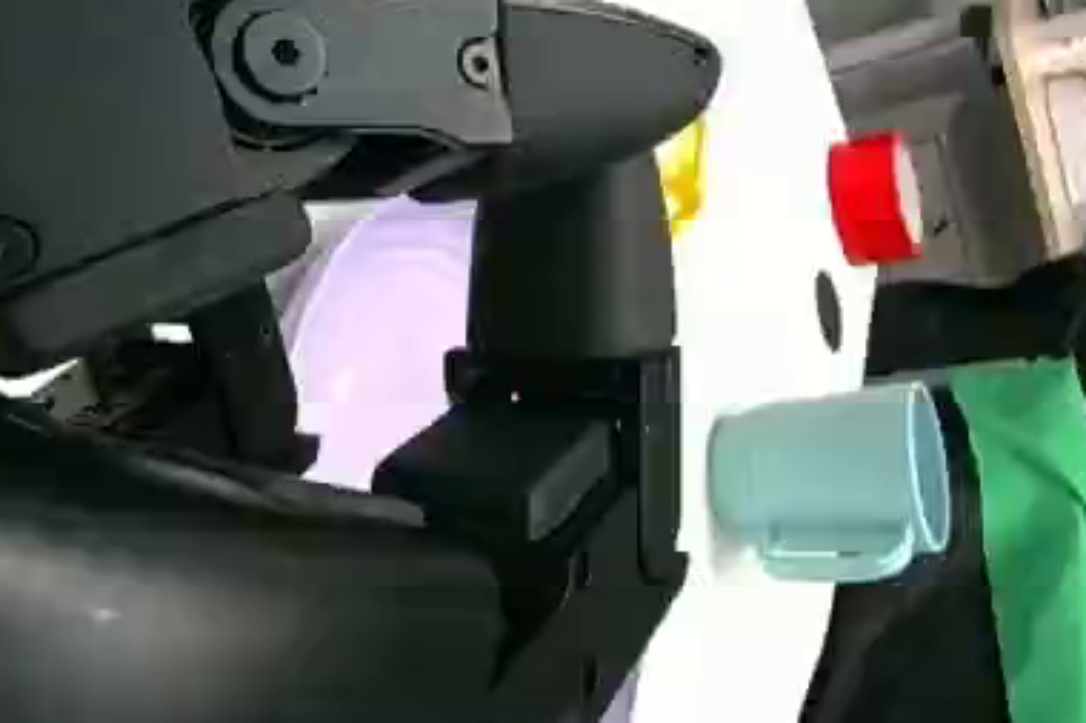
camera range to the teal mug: 49 cm
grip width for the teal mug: 8 cm
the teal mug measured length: 12 cm
